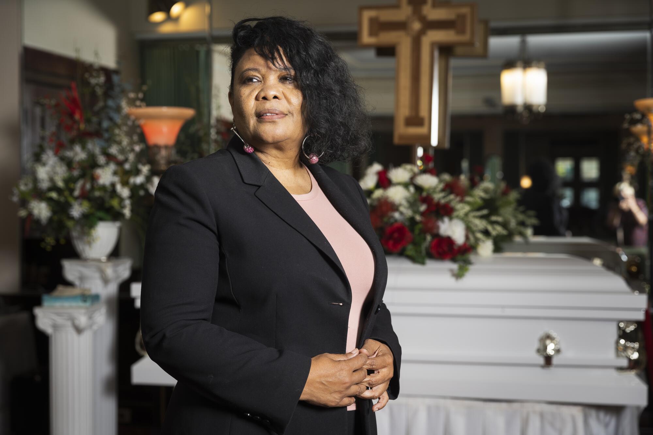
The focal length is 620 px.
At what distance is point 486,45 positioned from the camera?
3.39 metres

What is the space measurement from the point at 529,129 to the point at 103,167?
2191 millimetres

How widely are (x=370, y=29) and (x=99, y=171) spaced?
4.99 ft

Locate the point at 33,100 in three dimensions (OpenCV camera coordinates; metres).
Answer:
(-1.83, -0.73, 3.90)

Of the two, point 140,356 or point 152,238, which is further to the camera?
point 140,356

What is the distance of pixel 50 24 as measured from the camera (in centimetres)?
388

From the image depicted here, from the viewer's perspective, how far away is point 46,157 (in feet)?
9.50

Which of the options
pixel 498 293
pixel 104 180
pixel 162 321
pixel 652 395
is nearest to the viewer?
pixel 162 321

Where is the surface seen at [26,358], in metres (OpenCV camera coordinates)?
(-1.86, 0.87, 3.88)

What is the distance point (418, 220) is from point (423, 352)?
0.58 m

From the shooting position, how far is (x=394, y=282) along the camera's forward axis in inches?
92.0

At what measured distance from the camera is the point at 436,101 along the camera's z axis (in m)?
3.23

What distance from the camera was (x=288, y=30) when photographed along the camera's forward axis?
1.26 m

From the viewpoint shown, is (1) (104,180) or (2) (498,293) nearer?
(2) (498,293)

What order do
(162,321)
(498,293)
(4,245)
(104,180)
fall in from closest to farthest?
(162,321)
(498,293)
(104,180)
(4,245)

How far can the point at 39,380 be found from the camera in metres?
3.68

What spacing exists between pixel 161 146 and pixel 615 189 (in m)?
2.34

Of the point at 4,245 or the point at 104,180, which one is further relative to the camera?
the point at 4,245

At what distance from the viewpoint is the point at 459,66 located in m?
3.40

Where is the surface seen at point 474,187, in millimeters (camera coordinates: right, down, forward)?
(767, -158, 3244)

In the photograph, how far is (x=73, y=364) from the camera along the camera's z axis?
2.83 metres

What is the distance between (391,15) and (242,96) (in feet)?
7.10

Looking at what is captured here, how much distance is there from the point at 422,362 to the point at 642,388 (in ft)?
2.46
